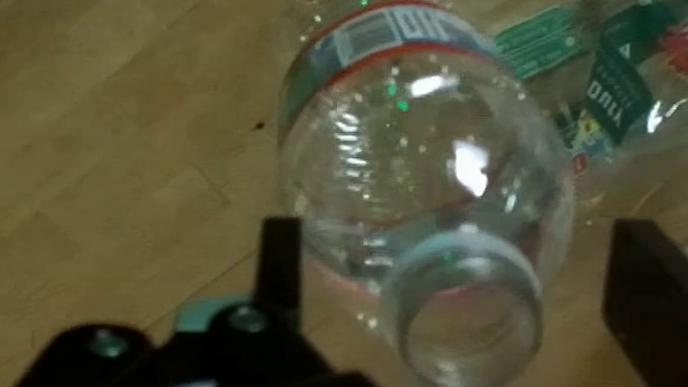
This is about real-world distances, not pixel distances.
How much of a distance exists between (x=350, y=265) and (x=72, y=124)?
0.647 feet

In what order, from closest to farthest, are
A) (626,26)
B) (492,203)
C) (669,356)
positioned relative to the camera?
(669,356), (492,203), (626,26)

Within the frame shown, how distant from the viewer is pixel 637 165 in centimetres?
35.8

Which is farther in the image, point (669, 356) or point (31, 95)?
point (31, 95)

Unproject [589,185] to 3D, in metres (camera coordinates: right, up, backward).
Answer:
(0.089, 0.003, -0.326)

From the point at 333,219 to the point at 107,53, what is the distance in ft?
0.59

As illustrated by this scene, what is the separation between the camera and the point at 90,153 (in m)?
0.33

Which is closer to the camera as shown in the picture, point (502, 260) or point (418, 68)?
point (502, 260)

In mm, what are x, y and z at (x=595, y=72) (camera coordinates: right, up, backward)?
(87, 43, -313)

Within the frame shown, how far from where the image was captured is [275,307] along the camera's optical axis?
0.418 ft

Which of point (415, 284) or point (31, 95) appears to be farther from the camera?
point (31, 95)

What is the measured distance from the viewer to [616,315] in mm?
165

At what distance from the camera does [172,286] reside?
1.195 ft

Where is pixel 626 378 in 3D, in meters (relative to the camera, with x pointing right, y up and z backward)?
(0.128, -0.084, -0.411)

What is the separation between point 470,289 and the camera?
0.15m

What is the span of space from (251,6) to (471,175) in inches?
6.72

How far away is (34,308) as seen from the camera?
0.36 meters

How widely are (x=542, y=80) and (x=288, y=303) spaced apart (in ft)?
0.74

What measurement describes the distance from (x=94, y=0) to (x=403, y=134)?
7.05 inches

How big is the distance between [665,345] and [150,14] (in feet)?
0.73

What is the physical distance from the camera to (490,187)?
0.17 m

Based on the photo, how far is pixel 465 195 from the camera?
164 mm

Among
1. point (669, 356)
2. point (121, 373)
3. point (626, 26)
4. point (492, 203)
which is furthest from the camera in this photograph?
point (626, 26)
